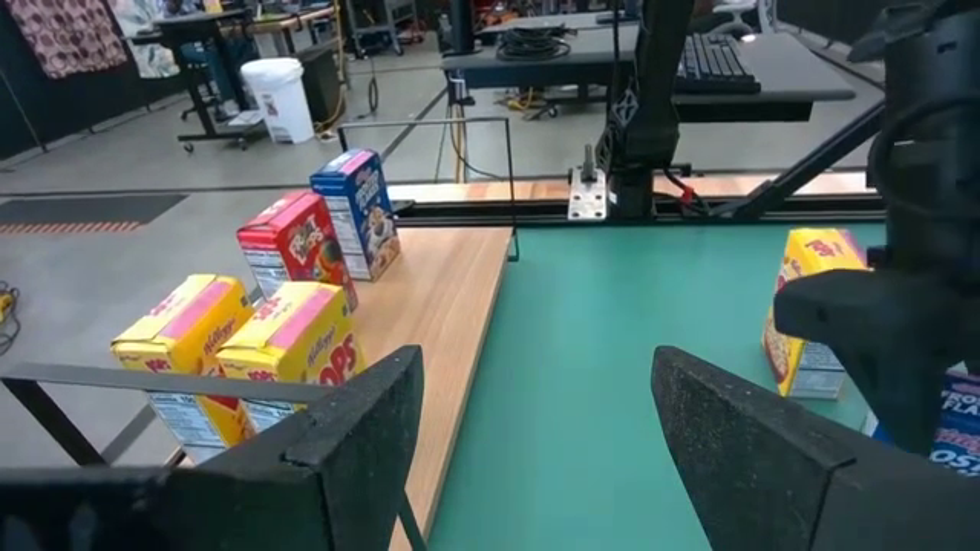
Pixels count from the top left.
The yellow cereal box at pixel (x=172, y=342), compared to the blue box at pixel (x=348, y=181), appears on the left side in the image.
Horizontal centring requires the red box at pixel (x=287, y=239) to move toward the right.
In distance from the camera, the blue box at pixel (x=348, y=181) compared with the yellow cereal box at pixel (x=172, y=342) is farther.
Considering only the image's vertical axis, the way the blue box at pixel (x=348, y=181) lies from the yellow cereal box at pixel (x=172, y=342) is up.
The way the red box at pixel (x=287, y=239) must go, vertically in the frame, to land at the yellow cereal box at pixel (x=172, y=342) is down.
